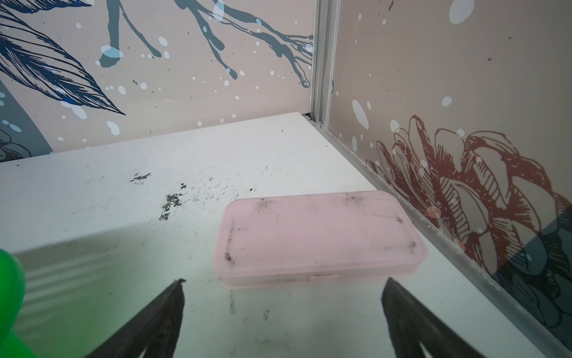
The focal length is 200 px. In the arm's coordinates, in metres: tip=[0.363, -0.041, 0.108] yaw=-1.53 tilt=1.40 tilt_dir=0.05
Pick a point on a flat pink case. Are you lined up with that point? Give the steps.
Flat pink case: at (319, 236)
Going straight down, the gripper lands at: (286, 357)
Gap right in the image ~ 0.033 m
Gap up in the image ~ 0.081 m
Image right, in the arm's axes = (cos(yaw), sin(yaw)) = (cos(-1.53), sin(-1.53)) = (0.041, -0.999)
Image up, in the arm's axes = (-sin(yaw), cos(yaw)) = (0.999, 0.041)
Move = gap right * image right + gap up * image up = 0.033 * (0.041, -0.999) + 0.081 * (0.999, 0.041) = (0.082, -0.030) m
Target = tip + move = (0.363, -0.041) + (0.082, -0.030) = (0.445, -0.071) m
Length of the move = sqrt(0.082**2 + (-0.030)**2) = 0.087 m
Lined up (within 0.02 m)? 0.087 >= 0.02, so no
